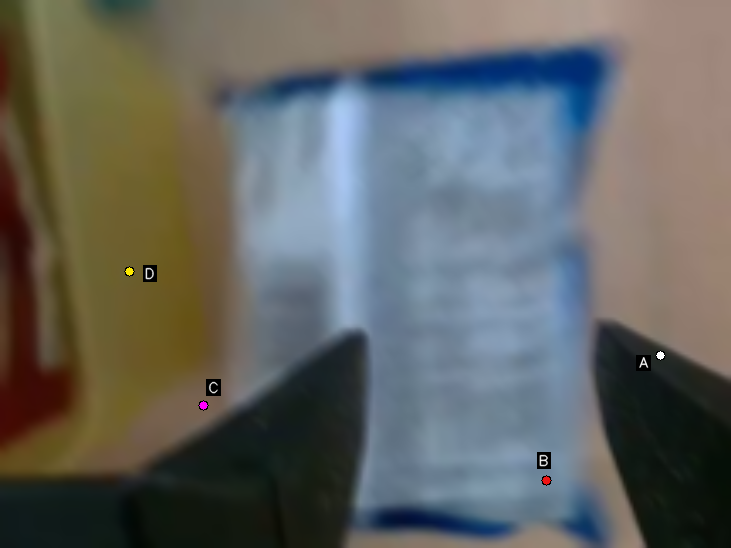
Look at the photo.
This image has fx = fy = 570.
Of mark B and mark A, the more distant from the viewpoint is mark B.
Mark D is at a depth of 170 mm.
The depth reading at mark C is 201 mm.
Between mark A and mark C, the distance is 157 mm.
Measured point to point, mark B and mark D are 132 mm apart.
